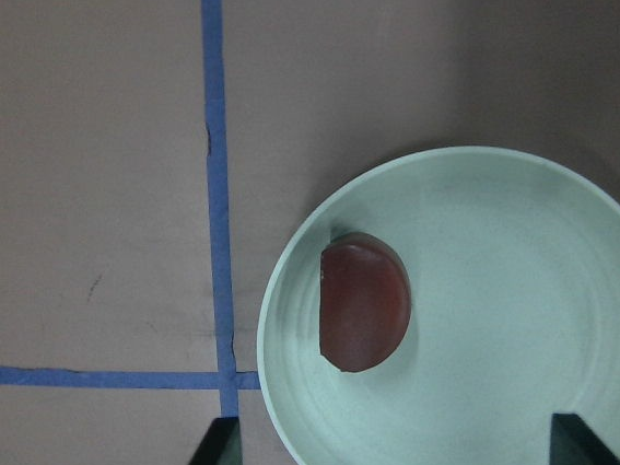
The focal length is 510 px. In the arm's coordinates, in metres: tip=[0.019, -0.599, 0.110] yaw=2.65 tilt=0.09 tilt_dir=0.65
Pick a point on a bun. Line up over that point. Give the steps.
Bun: at (363, 301)
Spot straight below the gripper: (386, 342)
Offset right in the image ≈ -0.011 m
Offset up in the image ≈ 0.020 m
Image right, in the arm's axes = (cos(yaw), sin(yaw)) = (cos(2.65), sin(2.65)) = (-0.882, 0.472)
Image up, in the arm's axes = (-sin(yaw), cos(yaw)) = (-0.472, -0.882)
Move = offset right × image right + offset up × image up = -0.011 × (-0.882, 0.472) + 0.020 × (-0.472, -0.882) = (0.000, -0.023) m
New position = tip + move = (0.019, -0.599) + (0.000, -0.023) = (0.019, -0.622) m
Distance to move = √(0.000² + (-0.023)²) = 0.023 m
Lined up before the move (within 0.02 m)? 0.023 ≥ 0.02, so no
